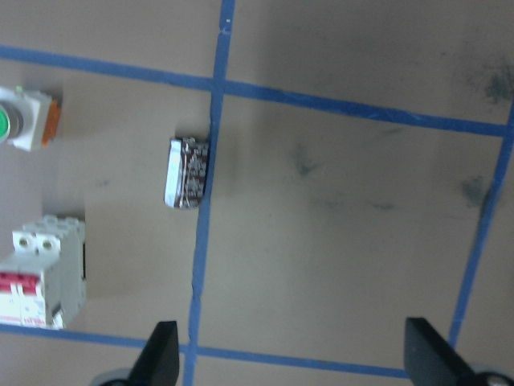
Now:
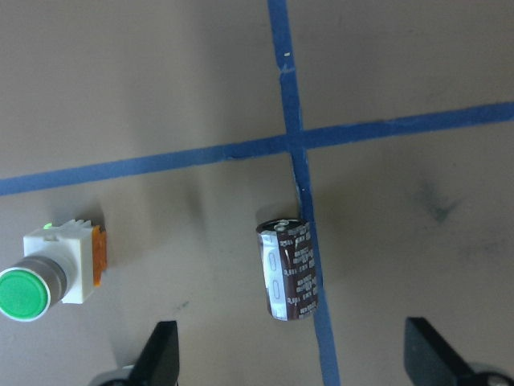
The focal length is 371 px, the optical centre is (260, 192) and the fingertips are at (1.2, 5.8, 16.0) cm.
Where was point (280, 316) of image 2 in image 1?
[169, 203]
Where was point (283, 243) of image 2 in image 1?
[184, 149]
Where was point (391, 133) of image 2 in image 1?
[285, 102]
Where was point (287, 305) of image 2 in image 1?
[176, 196]
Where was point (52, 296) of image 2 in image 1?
[11, 130]
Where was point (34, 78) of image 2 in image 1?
out of view
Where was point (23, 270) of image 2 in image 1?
out of view
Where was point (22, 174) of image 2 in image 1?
[9, 45]
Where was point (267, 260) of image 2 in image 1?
[172, 161]
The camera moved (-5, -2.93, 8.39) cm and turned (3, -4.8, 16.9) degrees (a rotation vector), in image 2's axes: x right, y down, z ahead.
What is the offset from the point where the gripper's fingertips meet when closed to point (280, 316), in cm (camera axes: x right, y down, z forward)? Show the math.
Match in image 1: (169, 203)
Lens distortion: small
Without the rotation = (169, 203) rotated by (-3, 4.8, -16.9) degrees = (210, 243)
Disparity in y = 243 - 316 = -73 px
Pixels from centre = 243 - 192 = 51 px
Depth = (focal length · move down - pixels from centre · move ahead) / disparity = (371 · (-2.93) - 51 · 8.39) / (-73) = (-1087.03 - 427.89) / (-73) = -1514.92 / (-73) = 20.8 cm
Right of the camera = (x - centre x) · depth / focal length = (280 - 260) · 20.8 / 371 = 1.1 cm
Down from the camera = (y - centre y) · depth / focal length = (316 - 192) · 20.8 / 371 = 7.0 cm
Offset = (right, down, depth) - fingertips = (1.1, 7.0, 20.8) - (1.2, 5.8, 16.0) = (-0.1, 1.2, 4.8) cm
Would closing now pinch that exact spot? no
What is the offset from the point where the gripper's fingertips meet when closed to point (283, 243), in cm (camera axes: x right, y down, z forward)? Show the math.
Match in image 1: (184, 149)
Lens distortion: small
Without the rotation = (184, 149) rotated by (-3, 4.8, -16.9) degrees = (209, 188)
Disparity in x = 209 - 283 = -74 px
Pixels from centre = 209 - 260 = -51 px
Depth = (focal length · move right - pixels from centre · move ahead) / disparity = (371 · (-5) - (-51) · 8.39) / (-74) = (-1855 - (-427.89)) / (-74) = -1427.11 / (-74) = 19.3 cm
Right of the camera = (x - centre x) · depth / focal length = (283 - 260) · 19.3 / 371 = 1.2 cm
Down from the camera = (y - centre y) · depth / focal length = (243 - 192) · 19.3 / 371 = 2.7 cm
Offset = (right, down, depth) - fingertips = (1.2, 2.7, 19.3) - (1.2, 5.8, 16.0) = (0.0, -3.1, 3.3) cm
Would closing now pinch that exact spot? no
